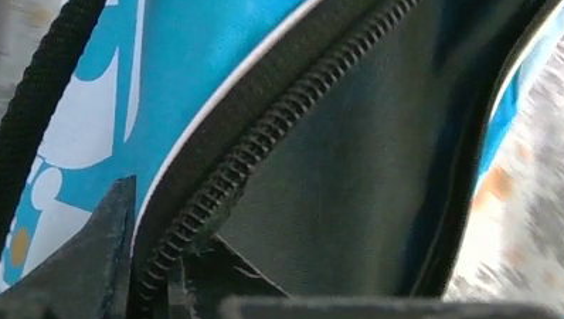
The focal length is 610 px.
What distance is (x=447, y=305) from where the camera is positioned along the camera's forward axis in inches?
1.47

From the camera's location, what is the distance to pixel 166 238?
99 millimetres

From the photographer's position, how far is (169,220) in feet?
0.329

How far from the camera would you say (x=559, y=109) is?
682 mm

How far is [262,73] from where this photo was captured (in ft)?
0.359

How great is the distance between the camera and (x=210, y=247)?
0.100 meters

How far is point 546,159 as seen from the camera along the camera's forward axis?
0.652 metres

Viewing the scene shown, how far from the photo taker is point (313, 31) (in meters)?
0.115

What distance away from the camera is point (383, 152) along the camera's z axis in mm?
285
